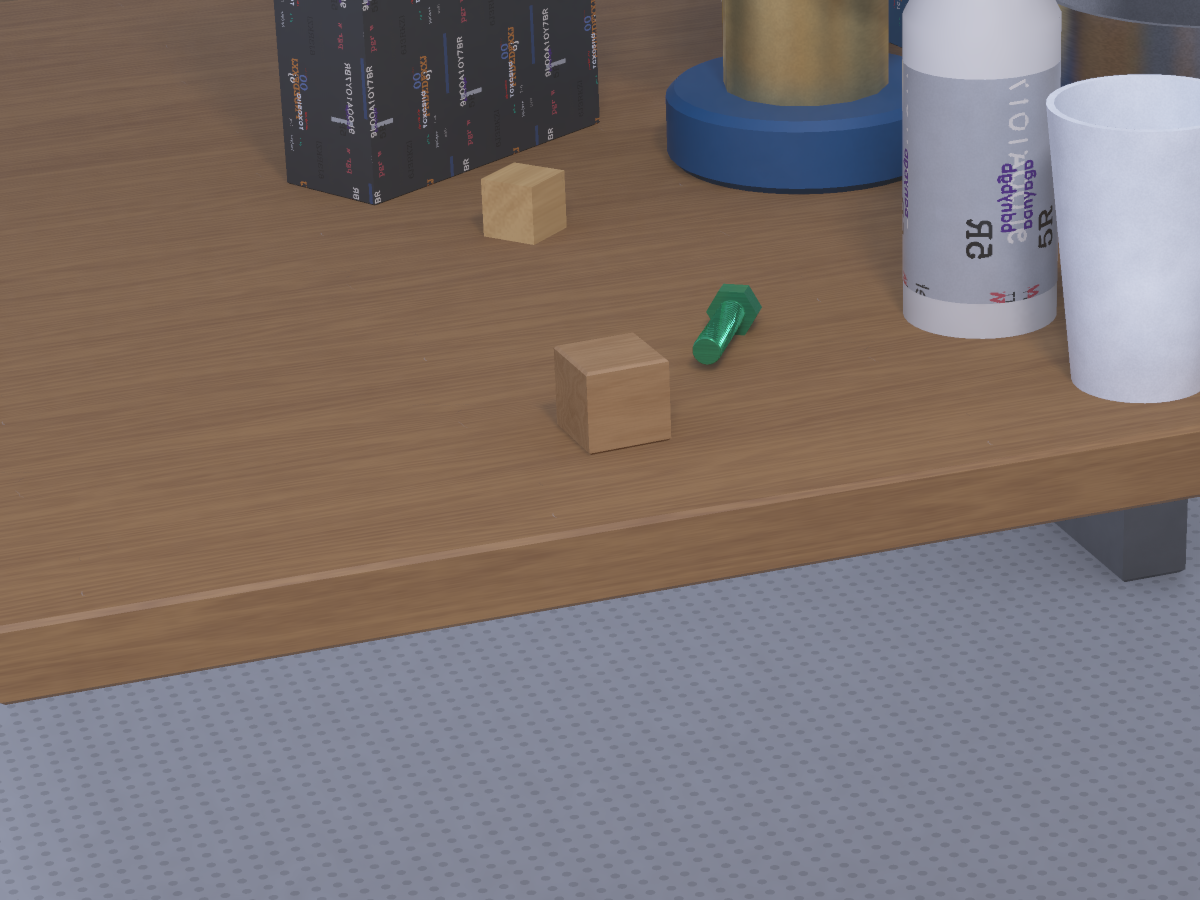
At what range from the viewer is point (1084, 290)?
50.86 inches

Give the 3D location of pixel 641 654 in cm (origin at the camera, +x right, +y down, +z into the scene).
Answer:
(3.4, 16.8, 277.8)

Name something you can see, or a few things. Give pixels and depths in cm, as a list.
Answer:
- cup [1129, 233]: 126.9 cm
- cube [612, 393]: 126.6 cm

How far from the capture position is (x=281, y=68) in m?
1.573

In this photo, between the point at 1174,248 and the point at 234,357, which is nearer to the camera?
the point at 1174,248

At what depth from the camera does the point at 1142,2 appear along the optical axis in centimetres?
159.9

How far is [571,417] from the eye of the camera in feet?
4.210

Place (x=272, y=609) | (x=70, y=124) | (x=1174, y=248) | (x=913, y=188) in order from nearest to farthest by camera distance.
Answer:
(x=272, y=609), (x=1174, y=248), (x=913, y=188), (x=70, y=124)

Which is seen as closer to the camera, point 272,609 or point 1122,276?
point 272,609

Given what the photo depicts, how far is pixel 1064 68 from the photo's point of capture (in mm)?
1491

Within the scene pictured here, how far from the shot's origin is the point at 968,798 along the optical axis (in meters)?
2.531

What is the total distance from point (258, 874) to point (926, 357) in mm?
1222

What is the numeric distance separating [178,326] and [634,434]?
0.243 m

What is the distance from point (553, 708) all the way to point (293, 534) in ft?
4.892

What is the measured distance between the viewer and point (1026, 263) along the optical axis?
1.364 metres

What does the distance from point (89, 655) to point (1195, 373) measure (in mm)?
441

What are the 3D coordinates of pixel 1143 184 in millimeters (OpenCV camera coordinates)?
(203, -99, 1258)

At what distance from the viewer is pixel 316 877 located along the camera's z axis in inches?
96.69
